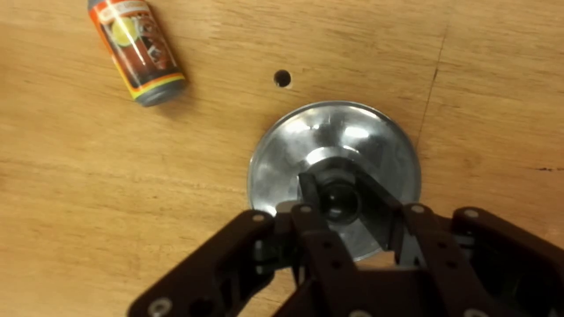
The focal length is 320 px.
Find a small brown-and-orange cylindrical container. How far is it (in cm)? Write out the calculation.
Location: (139, 53)
Edges: (112, 58), (162, 31)
Apparent span = √((162 − 112)² + (58 − 31)²) = 57 px
True span ≈ 2.8 cm
Depth = focal length × true span / apparent span = 320 × 2.8 / 57 = 15.7 cm
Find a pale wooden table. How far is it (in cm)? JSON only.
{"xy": [110, 198], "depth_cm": 21.0}
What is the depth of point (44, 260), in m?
0.226
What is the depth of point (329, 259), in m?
0.090
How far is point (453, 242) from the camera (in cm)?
9.9
